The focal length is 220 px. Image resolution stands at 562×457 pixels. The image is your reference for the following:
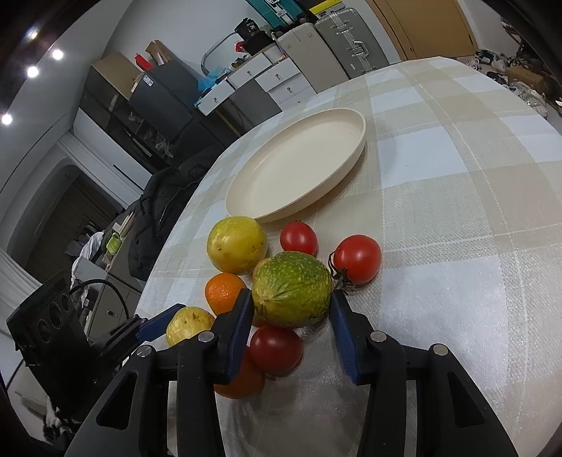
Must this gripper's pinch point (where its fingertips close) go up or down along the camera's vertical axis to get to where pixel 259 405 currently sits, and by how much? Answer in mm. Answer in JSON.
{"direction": "down", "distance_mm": 73}

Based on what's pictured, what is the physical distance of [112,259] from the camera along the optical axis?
3.220ft

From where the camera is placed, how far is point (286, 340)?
0.361ft

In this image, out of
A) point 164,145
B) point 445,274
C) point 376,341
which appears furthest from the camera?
point 164,145

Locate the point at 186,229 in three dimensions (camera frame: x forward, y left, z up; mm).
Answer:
(403, 213, 29)

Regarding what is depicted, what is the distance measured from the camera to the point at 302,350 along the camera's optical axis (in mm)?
119

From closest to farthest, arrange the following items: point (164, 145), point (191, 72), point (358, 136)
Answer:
point (358, 136), point (191, 72), point (164, 145)

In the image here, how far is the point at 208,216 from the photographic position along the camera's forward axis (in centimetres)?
35.6

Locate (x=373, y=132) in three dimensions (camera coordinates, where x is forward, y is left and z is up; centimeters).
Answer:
(21.4, -9.6, 13.0)

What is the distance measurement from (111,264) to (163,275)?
1059 mm

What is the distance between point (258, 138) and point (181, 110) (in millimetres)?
1786

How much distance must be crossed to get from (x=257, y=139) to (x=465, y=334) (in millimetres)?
510

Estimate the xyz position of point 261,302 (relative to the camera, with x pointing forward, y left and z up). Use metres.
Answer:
(0.104, 0.014, -0.029)

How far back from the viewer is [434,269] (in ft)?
0.340

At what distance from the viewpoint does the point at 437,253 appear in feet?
0.351

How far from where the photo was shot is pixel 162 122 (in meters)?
1.692

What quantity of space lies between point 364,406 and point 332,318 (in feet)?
0.177

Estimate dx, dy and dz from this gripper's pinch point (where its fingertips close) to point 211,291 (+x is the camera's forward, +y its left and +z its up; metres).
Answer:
(0.015, 0.058, 0.002)

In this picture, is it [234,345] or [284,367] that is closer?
[234,345]

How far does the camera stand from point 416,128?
6.90 inches

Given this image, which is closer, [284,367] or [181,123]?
[284,367]

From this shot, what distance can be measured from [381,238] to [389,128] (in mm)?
150

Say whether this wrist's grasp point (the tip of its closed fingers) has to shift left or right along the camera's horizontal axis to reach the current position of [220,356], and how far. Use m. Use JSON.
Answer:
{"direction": "left", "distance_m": 0.027}

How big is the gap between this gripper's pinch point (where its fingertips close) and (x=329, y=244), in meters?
0.057

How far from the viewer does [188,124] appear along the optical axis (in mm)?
1715

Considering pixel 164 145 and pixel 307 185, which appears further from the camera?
pixel 164 145

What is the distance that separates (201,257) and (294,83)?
1.748 m
